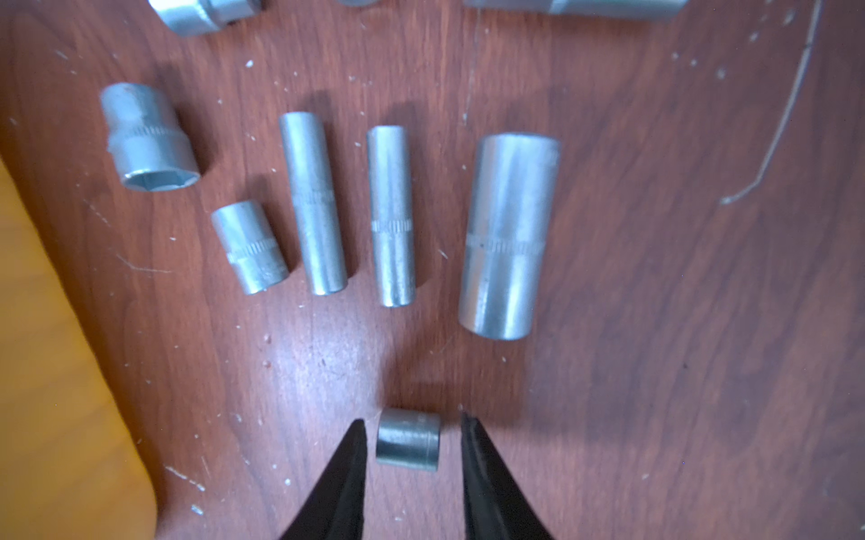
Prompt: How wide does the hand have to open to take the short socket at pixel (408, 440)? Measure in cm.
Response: 2.0 cm.

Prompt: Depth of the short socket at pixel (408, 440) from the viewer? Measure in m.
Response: 0.095 m.

